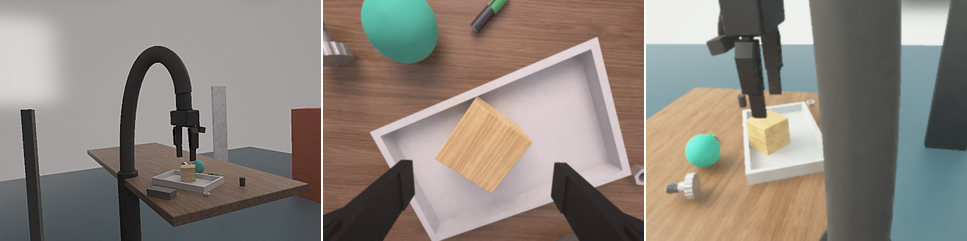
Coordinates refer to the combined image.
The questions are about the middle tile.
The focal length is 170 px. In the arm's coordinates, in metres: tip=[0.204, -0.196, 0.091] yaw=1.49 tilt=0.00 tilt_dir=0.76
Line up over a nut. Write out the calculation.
Nut: at (636, 173)
Where the gripper would land: (483, 158)
Error right in the image ≈ 0.172 m
Error up in the image ≈ -0.038 m
Image right, in the arm's axes = (cos(yaw), sin(yaw)) = (cos(1.49), sin(1.49)) = (0.081, 0.997)
Image up, in the arm's axes = (-sin(yaw), cos(yaw)) = (-0.997, 0.081)
Move = error right × image right + error up × image up = 0.172 × (0.081, 0.997) + (-0.038) × (-0.997, 0.081) = (0.052, 0.168) m
Goal = tip + move = (0.204, -0.196) + (0.052, 0.168) = (0.256, -0.028) m
Distance to move = √(0.052² + 0.168²) = 0.176 m
Already lined up (within 0.02 m)? 0.176 ≥ 0.02, so no
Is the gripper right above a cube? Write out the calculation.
Cube: at (484, 146)
Where the gripper would land: (483, 158)
Error right in the image ≈ 0.001 m
Error up in the image ≈ 0.011 m
Image right, in the arm's axes = (cos(yaw), sin(yaw)) = (cos(1.49), sin(1.49)) = (0.081, 0.997)
Image up, in the arm's axes = (-sin(yaw), cos(yaw)) = (-0.997, 0.081)
Move = error right × image right + error up × image up = 0.001 × (0.081, 0.997) + 0.011 × (-0.997, 0.081) = (-0.011, 0.002) m
Goal = tip + move = (0.204, -0.196) + (-0.011, 0.002) = (0.193, -0.194) m
Distance to move = √((-0.011)² + 0.002²) = 0.011 m
Lined up (within 0.02 m)? 0.011 < 0.02, so yes
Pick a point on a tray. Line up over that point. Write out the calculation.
Tray: at (546, 113)
Where the gripper would land: (483, 158)
Error right in the image ≈ 0.068 m
Error up in the image ≈ 0.029 m
Image right, in the arm's axes = (cos(yaw), sin(yaw)) = (cos(1.49), sin(1.49)) = (0.081, 0.997)
Image up, in the arm's axes = (-sin(yaw), cos(yaw)) = (-0.997, 0.081)
Move = error right × image right + error up × image up = 0.068 × (0.081, 0.997) + 0.029 × (-0.997, 0.081) = (-0.023, 0.070) m
Goal = tip + move = (0.204, -0.196) + (-0.023, 0.070) = (0.181, -0.126) m
Distance to move = √((-0.023)² + 0.070²) = 0.074 m
Already lined up (within 0.02 m)? 0.074 ≥ 0.02, so no
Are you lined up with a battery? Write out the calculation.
Battery: at (486, 14)
Where the gripper would land: (483, 158)
Error right in the image ≈ 0.001 m
Error up in the image ≈ 0.120 m
Image right, in the arm's axes = (cos(yaw), sin(yaw)) = (cos(1.49), sin(1.49)) = (0.081, 0.997)
Image up, in the arm's axes = (-sin(yaw), cos(yaw)) = (-0.997, 0.081)
Move = error right × image right + error up × image up = 0.001 × (0.081, 0.997) + 0.120 × (-0.997, 0.081) = (-0.120, 0.011) m
Goal = tip + move = (0.204, -0.196) + (-0.120, 0.011) = (0.084, -0.185) m
Distance to move = √((-0.120)² + 0.011²) = 0.121 m
Lined up (within 0.02 m)? 0.121 ≥ 0.02, so no
